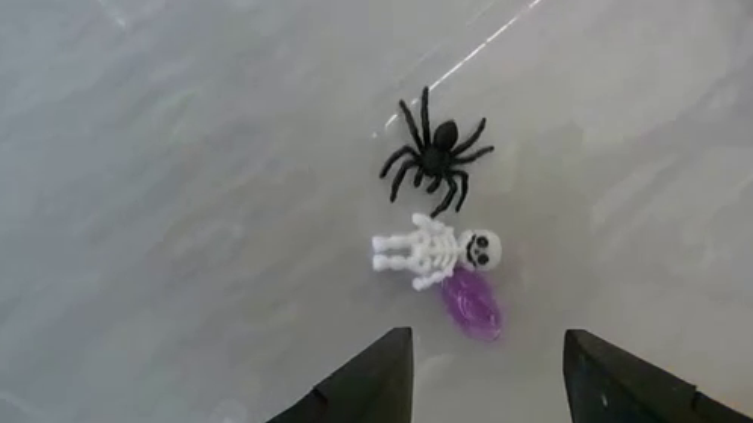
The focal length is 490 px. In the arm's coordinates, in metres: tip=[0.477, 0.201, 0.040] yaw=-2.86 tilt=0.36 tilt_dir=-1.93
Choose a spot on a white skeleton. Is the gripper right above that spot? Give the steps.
White skeleton: at (439, 251)
Where the gripper would land: (454, 322)
Error right in the picture ≈ -0.006 m
Error up in the picture ≈ 0.022 m
Picture right, in the arm's axes = (cos(yaw), sin(yaw)) = (cos(-2.86), sin(-2.86)) = (-0.961, -0.278)
Picture up, in the arm's axes = (-sin(yaw), cos(yaw)) = (0.278, -0.961)
Move = error right × picture right + error up × picture up = -0.006 × (-0.961, -0.278) + 0.022 × (0.278, -0.961) = (0.012, -0.019) m
Target = tip + move = (0.477, 0.201) + (0.012, -0.019) = (0.489, 0.182) m
Distance to move = √(0.012² + (-0.019)²) = 0.022 m
Lined up (within 0.02 m)? 0.022 ≥ 0.02, so no
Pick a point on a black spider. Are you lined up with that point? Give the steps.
Black spider: at (436, 159)
Where the gripper would land: (454, 322)
Error right in the picture ≈ -0.005 m
Error up in the picture ≈ 0.046 m
Picture right, in the arm's axes = (cos(yaw), sin(yaw)) = (cos(-2.86), sin(-2.86)) = (-0.961, -0.278)
Picture up, in the arm's axes = (-sin(yaw), cos(yaw)) = (0.278, -0.961)
Move = error right × picture right + error up × picture up = -0.005 × (-0.961, -0.278) + 0.046 × (0.278, -0.961) = (0.018, -0.043) m
Target = tip + move = (0.477, 0.201) + (0.018, -0.043) = (0.495, 0.158) m
Distance to move = √(0.018² + (-0.043)²) = 0.047 m
Lined up (within 0.02 m)? 0.047 ≥ 0.02, so no
